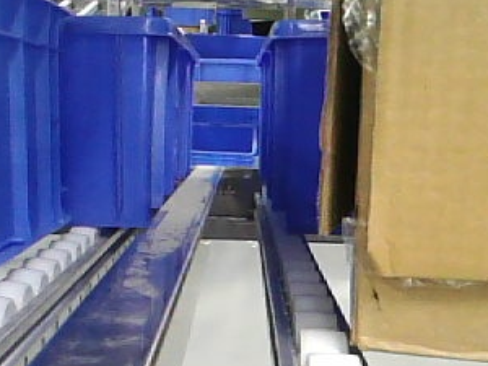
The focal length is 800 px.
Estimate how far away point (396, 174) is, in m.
0.32
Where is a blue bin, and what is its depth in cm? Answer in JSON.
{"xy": [127, 85], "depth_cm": 64.6}
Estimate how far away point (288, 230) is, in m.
0.67
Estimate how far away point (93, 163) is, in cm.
65.6
